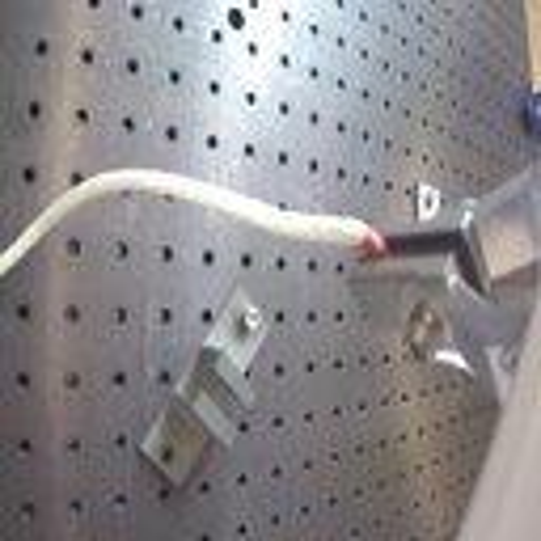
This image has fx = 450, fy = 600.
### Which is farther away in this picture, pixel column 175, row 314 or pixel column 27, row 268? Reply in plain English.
It would be pixel column 175, row 314.

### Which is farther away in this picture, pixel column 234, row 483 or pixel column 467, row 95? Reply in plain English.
It would be pixel column 467, row 95.

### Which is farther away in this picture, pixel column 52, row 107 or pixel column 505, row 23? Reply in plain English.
It would be pixel column 505, row 23.

